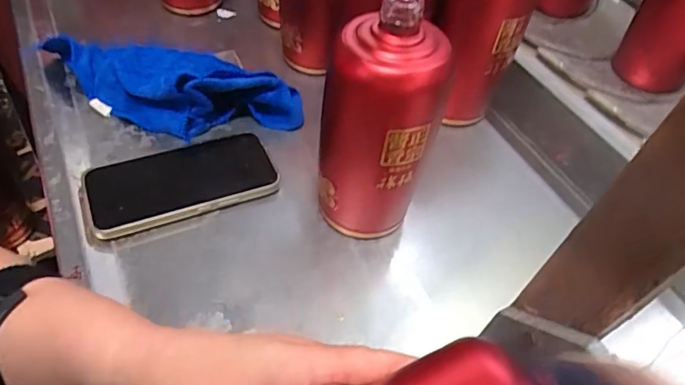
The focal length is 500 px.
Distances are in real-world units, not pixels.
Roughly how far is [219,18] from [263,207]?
298mm

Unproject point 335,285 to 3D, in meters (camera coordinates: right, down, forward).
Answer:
(-0.006, 0.075, 0.398)

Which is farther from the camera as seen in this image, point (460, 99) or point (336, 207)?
point (460, 99)

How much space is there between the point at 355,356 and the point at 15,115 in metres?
0.675

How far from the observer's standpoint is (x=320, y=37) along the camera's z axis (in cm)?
49.8

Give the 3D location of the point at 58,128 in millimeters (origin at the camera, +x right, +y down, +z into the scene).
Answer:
(-265, -60, 455)

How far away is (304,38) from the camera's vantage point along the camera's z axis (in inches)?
20.14

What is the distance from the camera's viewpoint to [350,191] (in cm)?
37.8

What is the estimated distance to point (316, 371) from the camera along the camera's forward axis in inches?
9.07

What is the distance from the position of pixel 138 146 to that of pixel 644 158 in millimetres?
401

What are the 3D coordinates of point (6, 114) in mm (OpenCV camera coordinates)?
(-471, -109, 683)

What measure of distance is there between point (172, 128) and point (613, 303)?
1.262ft

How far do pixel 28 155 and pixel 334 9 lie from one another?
0.458 m

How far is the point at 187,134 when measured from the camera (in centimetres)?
46.8

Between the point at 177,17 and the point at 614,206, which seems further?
the point at 177,17

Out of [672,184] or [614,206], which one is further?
[614,206]

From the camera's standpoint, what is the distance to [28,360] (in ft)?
0.794

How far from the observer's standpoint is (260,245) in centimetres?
40.8

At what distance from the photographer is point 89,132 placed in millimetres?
459

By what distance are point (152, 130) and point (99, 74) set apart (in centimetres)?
8.6

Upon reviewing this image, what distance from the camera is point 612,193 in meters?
0.205

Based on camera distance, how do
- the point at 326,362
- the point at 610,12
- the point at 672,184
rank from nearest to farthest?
the point at 672,184 → the point at 326,362 → the point at 610,12

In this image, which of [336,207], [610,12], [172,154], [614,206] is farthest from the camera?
[610,12]
